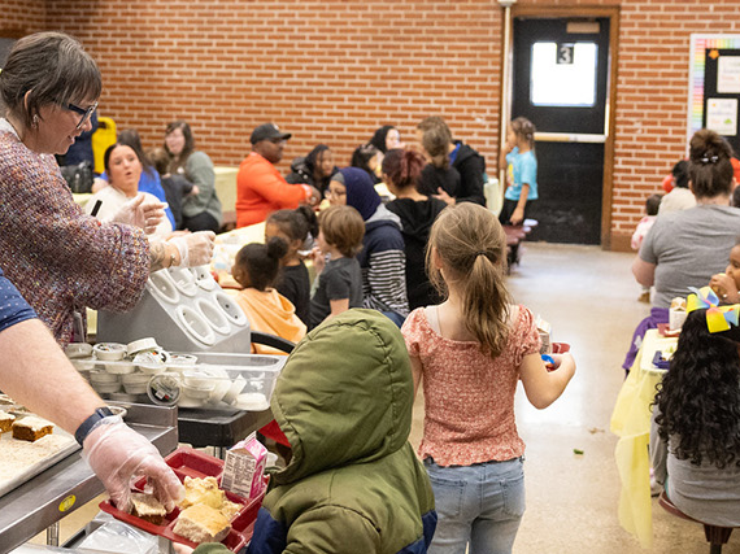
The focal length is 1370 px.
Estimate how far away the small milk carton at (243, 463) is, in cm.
239.1
